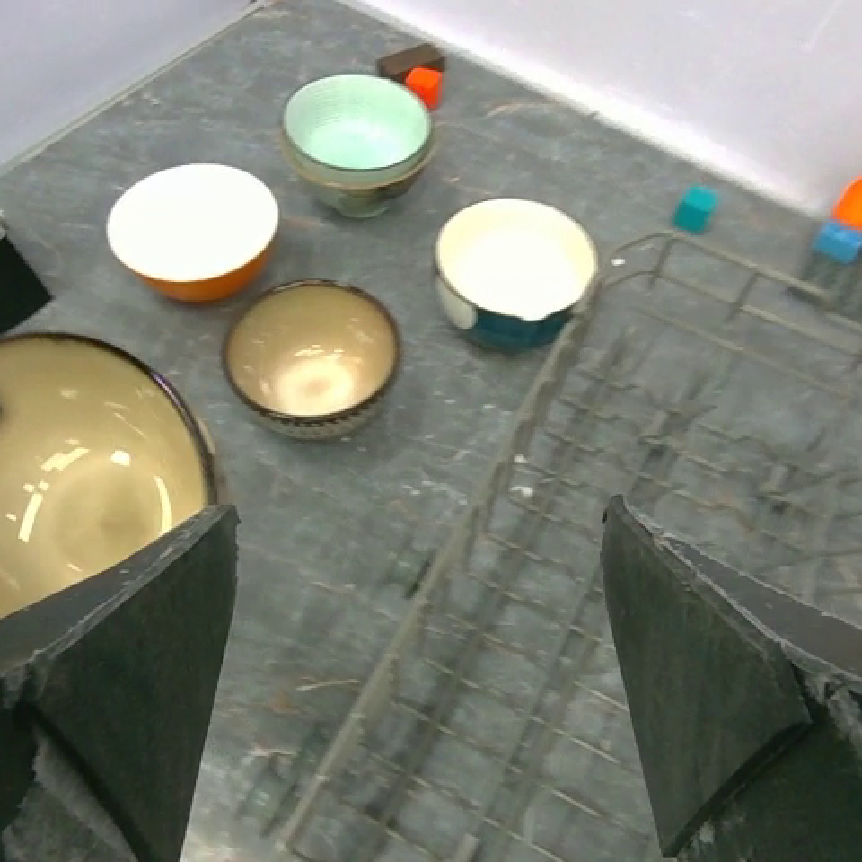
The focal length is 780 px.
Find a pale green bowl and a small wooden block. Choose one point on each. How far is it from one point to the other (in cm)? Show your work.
Pale green bowl: pixel (354, 115), depth ≈ 59.2 cm
Small wooden block: pixel (417, 58), depth ≈ 73.0 cm
Offset in the image plane ≈ 12.0 cm
Depth offset = 73.0 - 59.2 = 13.8 cm
Total distance = √(offset in the image plane² + depth offset²) = √(12.0² + 13.8²) = 18.3 cm
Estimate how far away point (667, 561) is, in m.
0.110
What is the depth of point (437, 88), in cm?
70.6
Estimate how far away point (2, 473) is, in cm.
30.5
